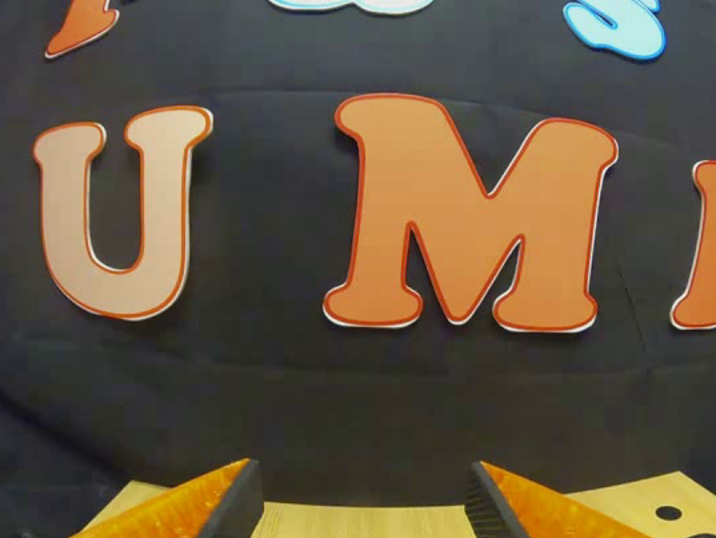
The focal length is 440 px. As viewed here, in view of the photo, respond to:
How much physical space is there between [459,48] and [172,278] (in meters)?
0.420

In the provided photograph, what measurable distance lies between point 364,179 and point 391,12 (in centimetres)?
21.8

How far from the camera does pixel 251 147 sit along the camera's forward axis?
1.374 feet

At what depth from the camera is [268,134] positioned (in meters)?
0.415

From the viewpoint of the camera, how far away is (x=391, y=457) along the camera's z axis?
507 millimetres

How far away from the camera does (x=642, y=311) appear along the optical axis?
1.489 ft

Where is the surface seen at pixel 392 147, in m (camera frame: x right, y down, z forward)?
(0.034, -0.138, 0.408)

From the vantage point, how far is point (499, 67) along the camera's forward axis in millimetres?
381

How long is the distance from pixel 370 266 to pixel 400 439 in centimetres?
25.9

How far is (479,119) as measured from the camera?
0.398m

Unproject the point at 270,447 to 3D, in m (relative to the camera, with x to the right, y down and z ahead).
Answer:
(-0.116, 0.263, 0.502)

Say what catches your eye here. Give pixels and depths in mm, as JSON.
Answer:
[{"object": "black cloth wall", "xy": [370, 382], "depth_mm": 478}]

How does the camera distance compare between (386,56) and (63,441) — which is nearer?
(386,56)

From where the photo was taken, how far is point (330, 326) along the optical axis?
0.460 meters

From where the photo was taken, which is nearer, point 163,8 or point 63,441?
point 163,8

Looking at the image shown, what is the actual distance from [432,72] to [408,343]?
0.331 metres

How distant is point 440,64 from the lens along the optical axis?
384mm
